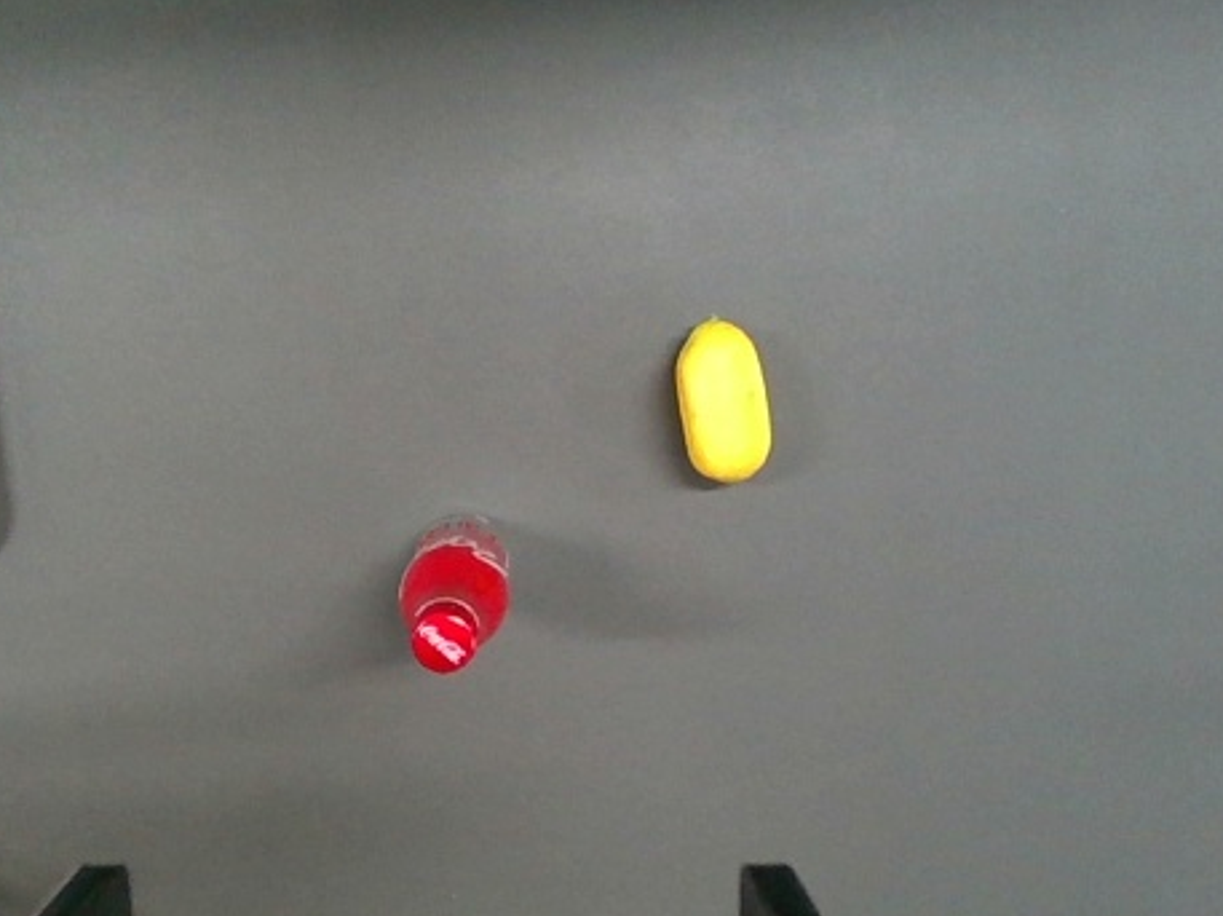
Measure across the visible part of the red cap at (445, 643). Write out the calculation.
True size ≈ 3.1 cm
Edge pixels: (445, 603), (445, 673)
Size in the image = 673 - 603 = 70 px
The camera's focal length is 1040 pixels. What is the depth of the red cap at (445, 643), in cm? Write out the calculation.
Distance from the camera = focal length * true size / size in the image = 1040 * 3.1 / 70 = 46.1 cm
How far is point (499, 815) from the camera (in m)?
0.631
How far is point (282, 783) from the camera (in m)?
0.628
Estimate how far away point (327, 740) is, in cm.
62.4
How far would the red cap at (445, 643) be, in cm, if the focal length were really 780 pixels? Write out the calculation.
Distance from the camera = focal length * true size / size in the image = 780 * 3.1 / 70 = 34.5 cm
